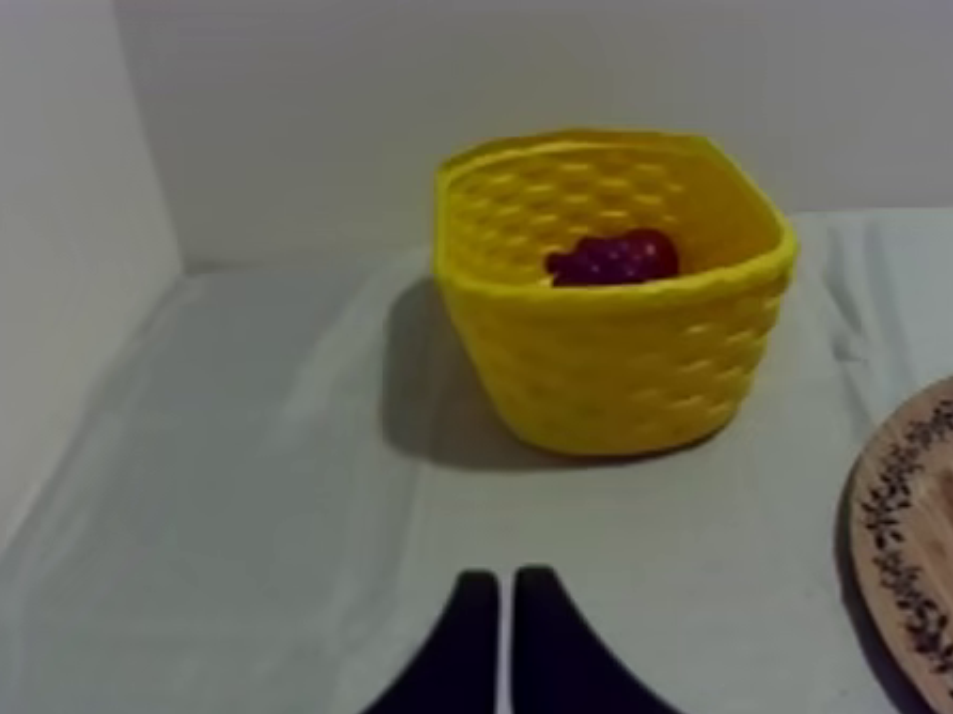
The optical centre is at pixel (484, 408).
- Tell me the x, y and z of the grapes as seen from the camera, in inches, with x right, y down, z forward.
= (3.3, -3.8, 20.5)
